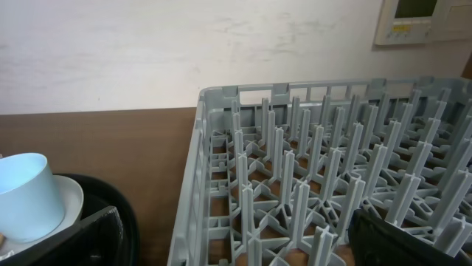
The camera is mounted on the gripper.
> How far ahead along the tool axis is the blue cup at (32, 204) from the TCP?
approximately 0.125m
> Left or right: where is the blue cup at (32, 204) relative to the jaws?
left
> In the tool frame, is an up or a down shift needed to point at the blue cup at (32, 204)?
down
